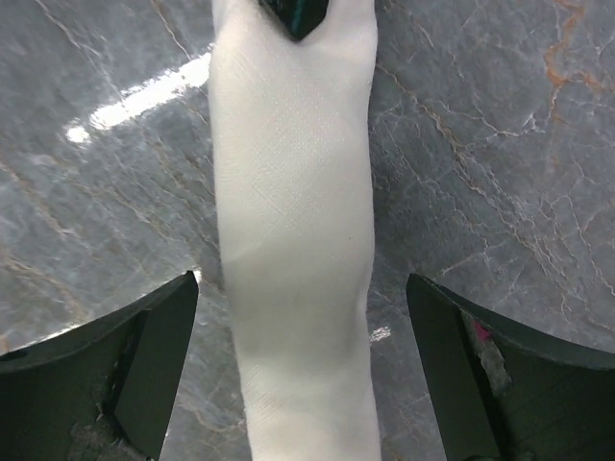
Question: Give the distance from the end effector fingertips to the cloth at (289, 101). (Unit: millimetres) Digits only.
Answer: 69

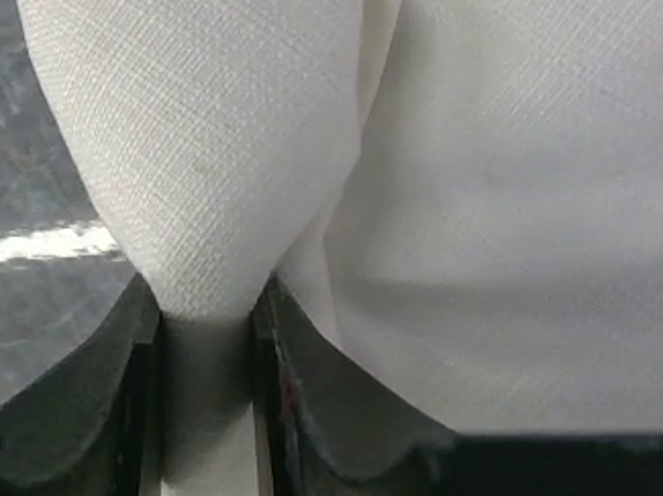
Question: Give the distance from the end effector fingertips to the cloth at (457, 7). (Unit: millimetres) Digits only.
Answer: 67

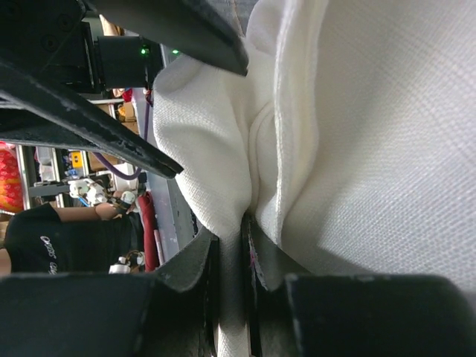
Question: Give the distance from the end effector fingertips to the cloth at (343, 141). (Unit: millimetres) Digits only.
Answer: 79

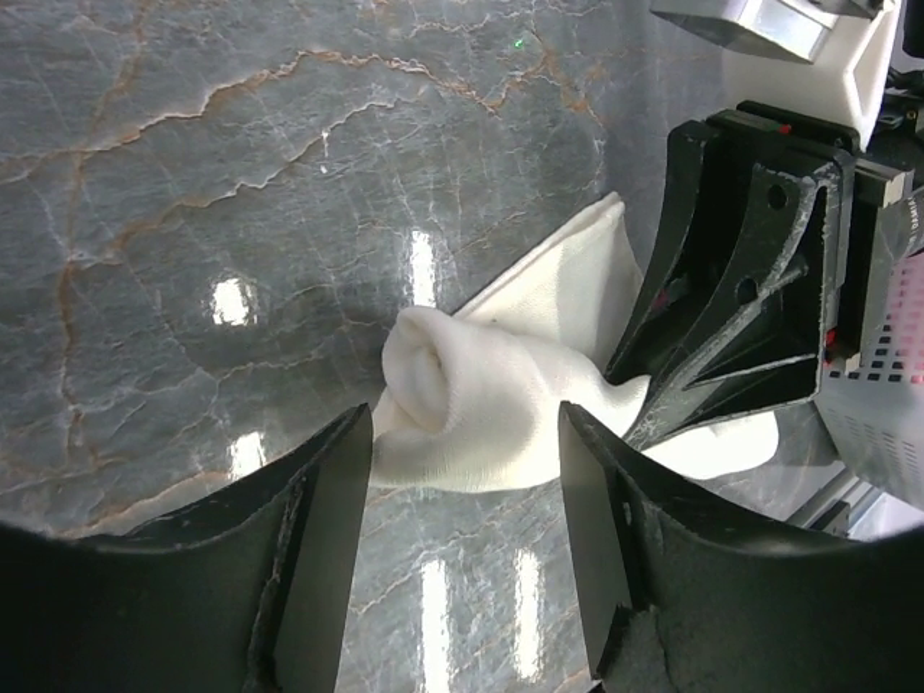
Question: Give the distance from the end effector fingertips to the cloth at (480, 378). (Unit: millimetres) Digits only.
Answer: 28

